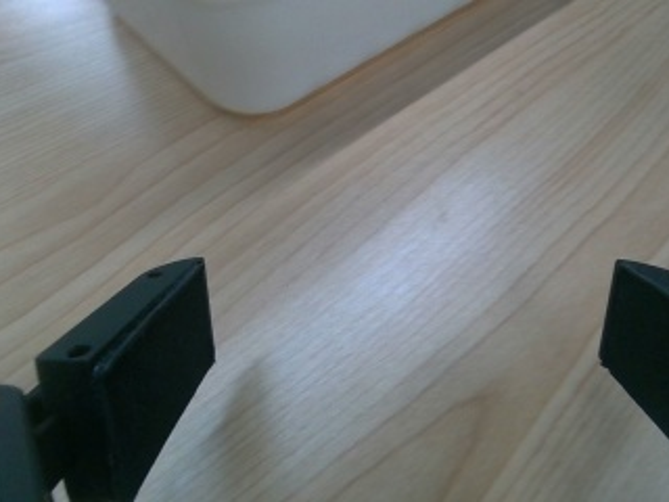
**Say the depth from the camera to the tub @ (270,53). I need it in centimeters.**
It's 13.8 centimeters away.

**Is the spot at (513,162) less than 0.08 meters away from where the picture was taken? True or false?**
False.

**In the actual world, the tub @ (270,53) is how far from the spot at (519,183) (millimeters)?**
I'd say 90 millimeters.

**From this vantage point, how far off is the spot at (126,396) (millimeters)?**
Approximately 67 millimeters.

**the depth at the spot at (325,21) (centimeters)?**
Maybe 14.1 centimeters.

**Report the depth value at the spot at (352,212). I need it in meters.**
Somewhere near 0.147 meters.

